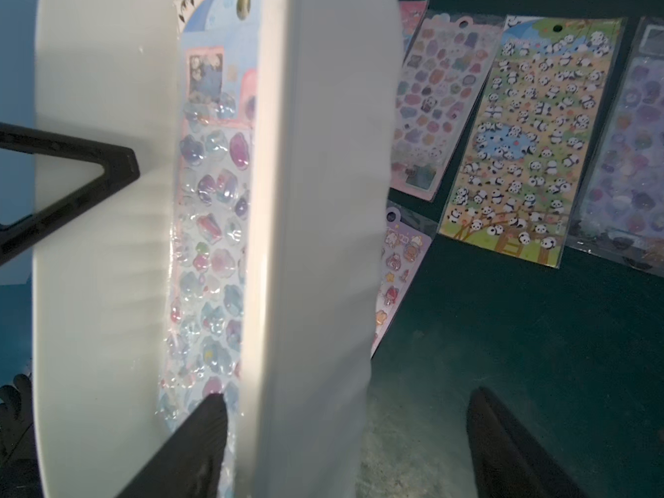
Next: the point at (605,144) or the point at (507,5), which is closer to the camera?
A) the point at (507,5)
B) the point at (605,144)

B

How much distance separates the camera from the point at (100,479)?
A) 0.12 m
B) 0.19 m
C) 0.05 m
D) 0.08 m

B

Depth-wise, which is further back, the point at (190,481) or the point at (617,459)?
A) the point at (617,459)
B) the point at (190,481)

A

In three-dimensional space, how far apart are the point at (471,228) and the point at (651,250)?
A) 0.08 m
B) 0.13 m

B

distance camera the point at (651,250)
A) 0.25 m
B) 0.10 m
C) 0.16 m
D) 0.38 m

A

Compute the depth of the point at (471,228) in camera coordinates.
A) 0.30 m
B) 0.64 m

A

